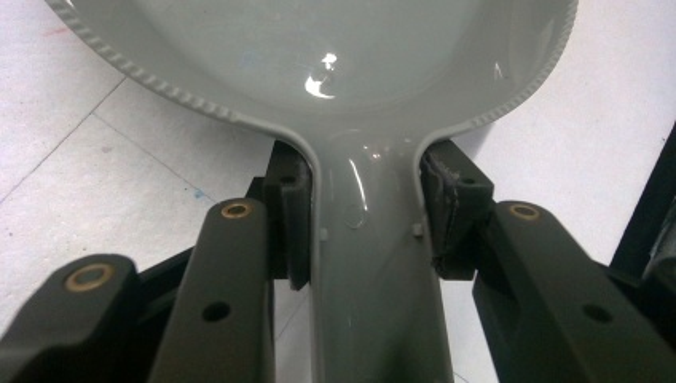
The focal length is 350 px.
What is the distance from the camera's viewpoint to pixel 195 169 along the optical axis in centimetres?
11.6

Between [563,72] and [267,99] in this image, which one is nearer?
[267,99]

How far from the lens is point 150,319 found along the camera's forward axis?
6.1cm

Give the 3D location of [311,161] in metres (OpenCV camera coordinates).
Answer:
(-0.007, -0.007, 0.086)

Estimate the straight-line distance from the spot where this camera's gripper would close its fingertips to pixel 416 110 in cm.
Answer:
2.9

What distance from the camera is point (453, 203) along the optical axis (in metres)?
0.08

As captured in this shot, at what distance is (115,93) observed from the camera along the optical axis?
11.3 centimetres

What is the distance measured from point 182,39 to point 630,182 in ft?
0.65

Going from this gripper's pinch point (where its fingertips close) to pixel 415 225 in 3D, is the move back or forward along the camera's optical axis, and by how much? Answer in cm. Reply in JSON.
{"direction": "back", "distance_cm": 2.2}

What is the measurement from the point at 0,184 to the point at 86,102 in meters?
0.03

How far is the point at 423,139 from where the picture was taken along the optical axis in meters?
0.09

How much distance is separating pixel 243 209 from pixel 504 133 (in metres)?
0.12

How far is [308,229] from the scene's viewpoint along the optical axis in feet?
0.27

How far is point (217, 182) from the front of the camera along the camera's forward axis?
0.12 metres

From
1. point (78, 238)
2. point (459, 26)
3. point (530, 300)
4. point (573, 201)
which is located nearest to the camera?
point (530, 300)

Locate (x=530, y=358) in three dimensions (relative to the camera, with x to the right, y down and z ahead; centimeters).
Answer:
(3.2, 2.8, 5.8)

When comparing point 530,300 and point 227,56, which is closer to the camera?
point 530,300

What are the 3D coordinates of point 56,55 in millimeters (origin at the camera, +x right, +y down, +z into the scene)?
(-90, -44, 110)

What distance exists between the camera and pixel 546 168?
150 millimetres

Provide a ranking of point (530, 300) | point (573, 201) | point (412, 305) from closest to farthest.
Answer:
point (530, 300), point (412, 305), point (573, 201)

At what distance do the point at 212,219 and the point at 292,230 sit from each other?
0.057 feet

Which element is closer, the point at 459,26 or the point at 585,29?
the point at 459,26

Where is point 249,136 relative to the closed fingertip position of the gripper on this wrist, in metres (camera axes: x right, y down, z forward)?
(-0.036, -0.015, 0.013)

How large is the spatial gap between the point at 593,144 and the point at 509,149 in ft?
0.15

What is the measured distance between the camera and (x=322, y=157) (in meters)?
0.09

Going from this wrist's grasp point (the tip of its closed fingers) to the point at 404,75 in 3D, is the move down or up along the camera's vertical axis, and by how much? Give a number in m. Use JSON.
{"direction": "up", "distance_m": 0.036}

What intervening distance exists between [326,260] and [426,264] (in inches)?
0.95
